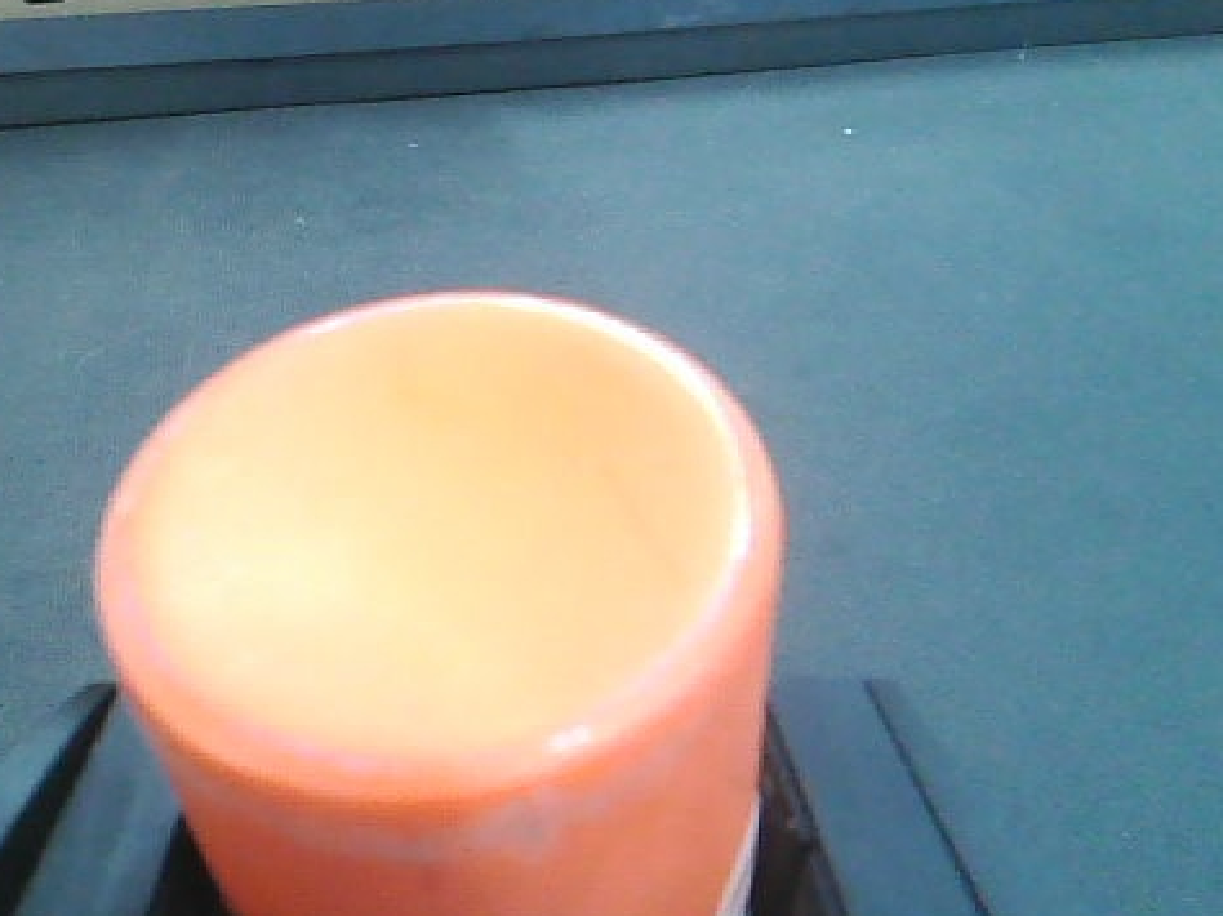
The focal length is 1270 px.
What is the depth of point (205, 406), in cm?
10.3
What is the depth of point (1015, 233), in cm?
79.3
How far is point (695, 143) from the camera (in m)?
0.886
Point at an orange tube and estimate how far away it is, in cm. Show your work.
Location: (452, 615)
Edges: (119, 683), (767, 683)
Apparent span = 767 - 119 = 648 px
True span ~ 4.3 cm
Distance = focal length * true span / apparent span = 1270 * 4.3 / 648 = 8.4 cm
